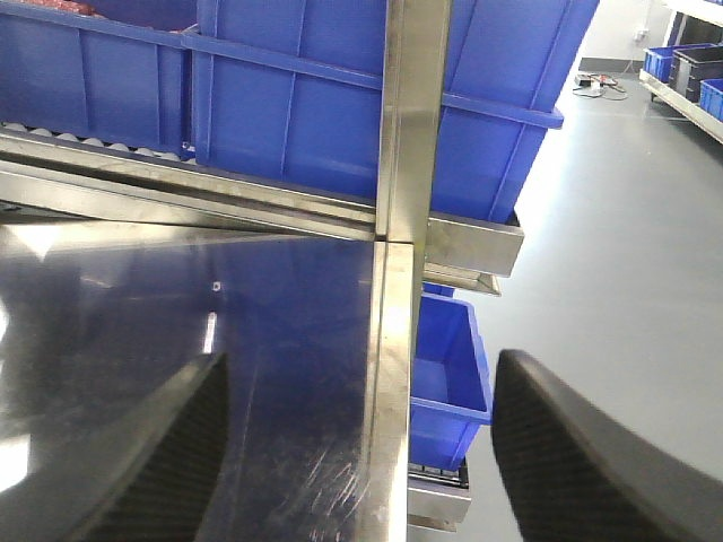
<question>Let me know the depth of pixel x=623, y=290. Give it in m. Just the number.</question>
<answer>2.2</answer>
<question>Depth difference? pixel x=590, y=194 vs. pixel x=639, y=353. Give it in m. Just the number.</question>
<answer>1.1</answer>
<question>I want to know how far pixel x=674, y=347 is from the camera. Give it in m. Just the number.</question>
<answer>1.9</answer>
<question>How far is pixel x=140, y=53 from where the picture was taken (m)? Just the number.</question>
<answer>0.7</answer>
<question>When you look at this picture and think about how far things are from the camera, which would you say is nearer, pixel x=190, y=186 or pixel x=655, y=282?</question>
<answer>pixel x=190, y=186</answer>
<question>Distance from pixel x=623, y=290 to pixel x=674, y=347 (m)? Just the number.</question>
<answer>0.3</answer>
